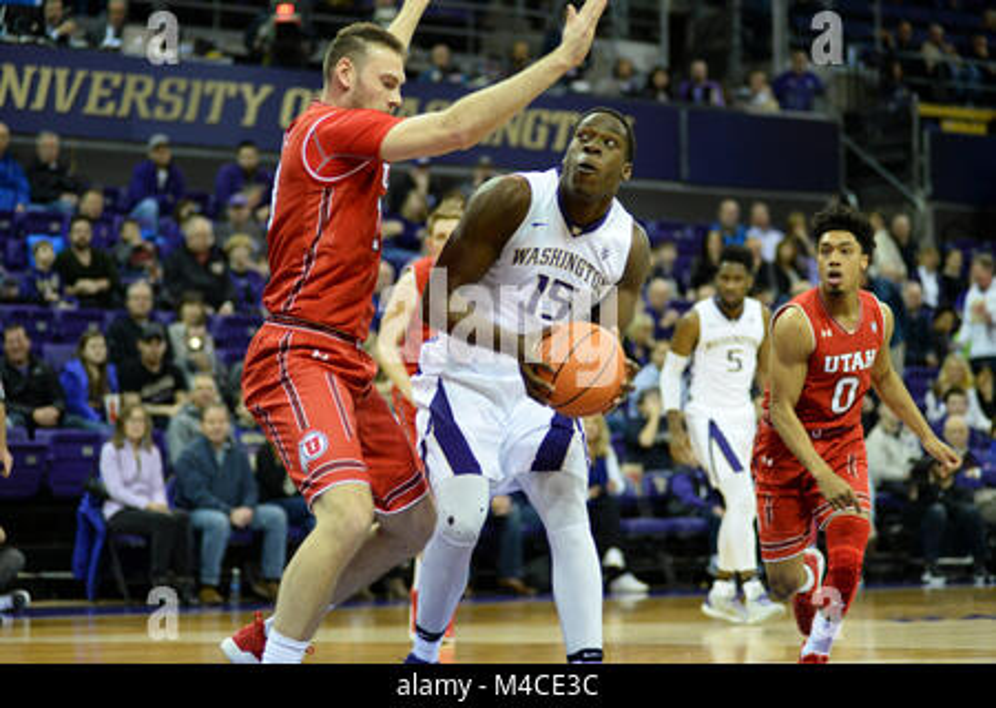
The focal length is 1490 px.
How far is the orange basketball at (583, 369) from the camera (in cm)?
499.6
